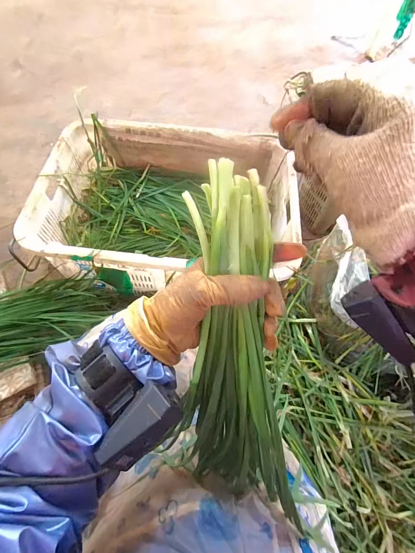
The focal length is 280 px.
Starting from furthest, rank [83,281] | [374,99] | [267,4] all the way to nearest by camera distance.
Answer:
[267,4]
[83,281]
[374,99]

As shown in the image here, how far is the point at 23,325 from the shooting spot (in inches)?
24.62

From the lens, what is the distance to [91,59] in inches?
61.12

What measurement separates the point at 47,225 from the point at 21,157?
2.473 ft

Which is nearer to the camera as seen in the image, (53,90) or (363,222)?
(363,222)

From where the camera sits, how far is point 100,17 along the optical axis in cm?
180.4

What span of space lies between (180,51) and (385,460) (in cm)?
201.2

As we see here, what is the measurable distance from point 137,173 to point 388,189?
2.906ft

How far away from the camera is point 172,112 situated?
1493 mm

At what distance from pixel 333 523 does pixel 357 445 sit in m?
0.17

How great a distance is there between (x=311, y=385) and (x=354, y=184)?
547mm

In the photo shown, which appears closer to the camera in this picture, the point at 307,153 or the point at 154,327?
the point at 307,153

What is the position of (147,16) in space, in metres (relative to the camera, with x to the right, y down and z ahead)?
(-0.387, -1.666, 1.816)

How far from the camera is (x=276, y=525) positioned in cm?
27.9

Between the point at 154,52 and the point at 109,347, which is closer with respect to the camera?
the point at 109,347

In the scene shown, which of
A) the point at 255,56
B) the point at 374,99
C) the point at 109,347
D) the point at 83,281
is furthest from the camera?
the point at 255,56

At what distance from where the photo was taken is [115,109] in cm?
143.9

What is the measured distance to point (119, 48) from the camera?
1.61 metres

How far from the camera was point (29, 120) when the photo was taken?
134.5 cm

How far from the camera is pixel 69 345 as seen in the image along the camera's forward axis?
0.853ft

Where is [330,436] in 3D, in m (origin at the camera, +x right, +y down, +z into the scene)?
(0.257, 0.336, 0.595)

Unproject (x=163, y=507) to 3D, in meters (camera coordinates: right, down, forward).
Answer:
(-0.044, 0.232, 0.285)

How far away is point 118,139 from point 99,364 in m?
0.81
